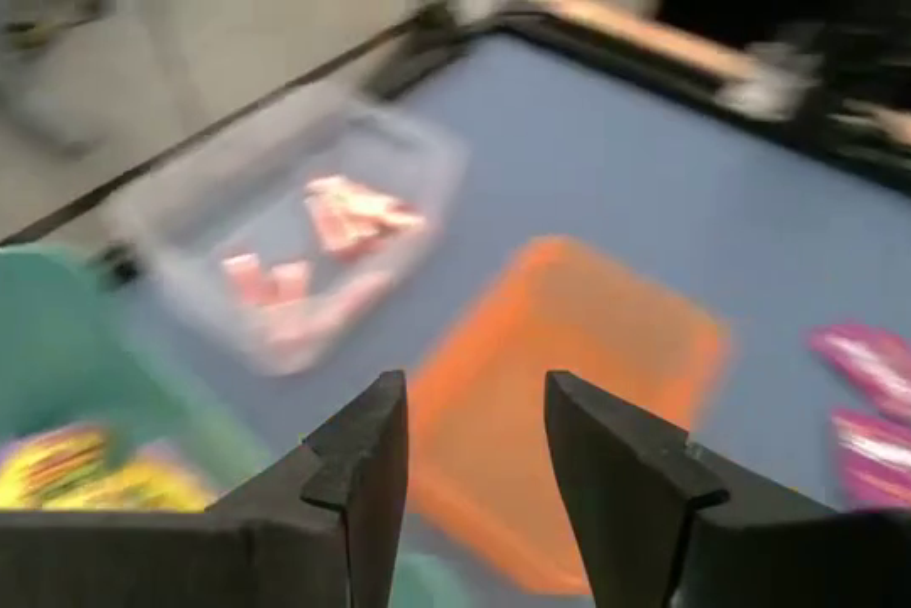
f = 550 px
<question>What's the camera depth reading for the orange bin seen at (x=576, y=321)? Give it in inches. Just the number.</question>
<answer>14.9</answer>
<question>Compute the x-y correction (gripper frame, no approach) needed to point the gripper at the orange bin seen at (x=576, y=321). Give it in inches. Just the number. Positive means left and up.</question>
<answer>(-3.7, -3.2)</answer>
